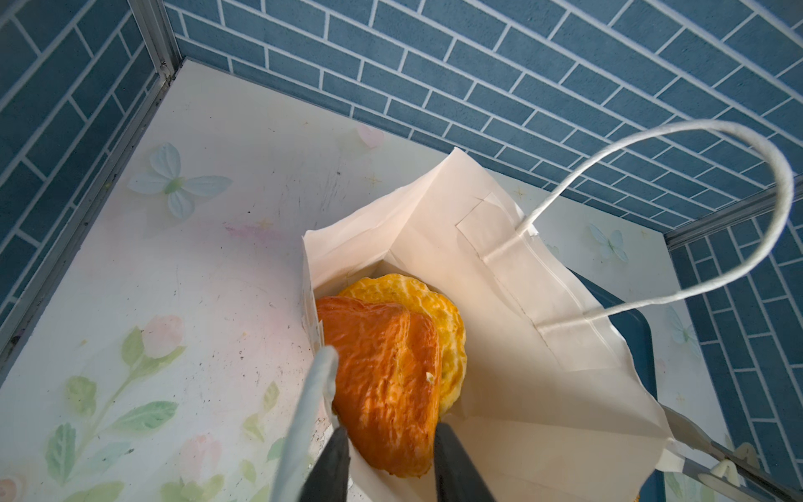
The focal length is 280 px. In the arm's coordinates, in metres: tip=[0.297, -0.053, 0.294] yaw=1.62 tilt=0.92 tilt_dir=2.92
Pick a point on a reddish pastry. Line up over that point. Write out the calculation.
Reddish pastry: pixel (382, 382)
Going straight down, the gripper lands at: (339, 423)
Error right in the image ≈ 0.023 m
Error up in the image ≈ 0.022 m
Image right, in the arm's axes = (cos(yaw), sin(yaw)) = (cos(1.62), sin(1.62)) = (-0.049, 0.999)
Image up, in the arm's axes = (-sin(yaw), cos(yaw)) = (-0.999, -0.049)
Move = error right × image right + error up × image up = 0.023 × (-0.049, 0.999) + 0.022 × (-0.999, -0.049) = (-0.023, 0.022) m
Goal = tip + move = (0.297, -0.053) + (-0.023, 0.022) = (0.274, -0.031) m
Length of the move = √((-0.023)² + 0.022²) = 0.032 m
Lined up before the move (within 0.02 m)? 0.032 ≥ 0.02, so no
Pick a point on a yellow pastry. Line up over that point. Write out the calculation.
Yellow pastry: pixel (417, 295)
Going straight down, the gripper lands at: (339, 423)
Error right in the image ≈ 0.061 m
Error up in the image ≈ 0.087 m
Image right, in the arm's axes = (cos(yaw), sin(yaw)) = (cos(1.62), sin(1.62)) = (-0.049, 0.999)
Image up, in the arm's axes = (-sin(yaw), cos(yaw)) = (-0.999, -0.049)
Move = error right × image right + error up × image up = 0.061 × (-0.049, 0.999) + 0.087 × (-0.999, -0.049) = (-0.090, 0.057) m
Goal = tip + move = (0.297, -0.053) + (-0.090, 0.057) = (0.207, 0.004) m
Length of the move = √((-0.090)² + 0.057²) = 0.107 m
Lined up before the move (within 0.02 m)? 0.107 ≥ 0.02, so no
